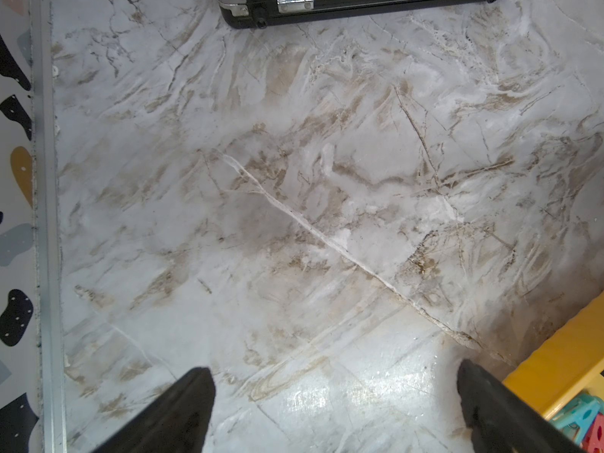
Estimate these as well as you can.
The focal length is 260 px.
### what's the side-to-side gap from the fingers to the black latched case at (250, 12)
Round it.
Left by 8 cm

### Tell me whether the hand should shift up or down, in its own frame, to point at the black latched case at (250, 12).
Up

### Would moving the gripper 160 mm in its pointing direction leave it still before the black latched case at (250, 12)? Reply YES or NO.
YES

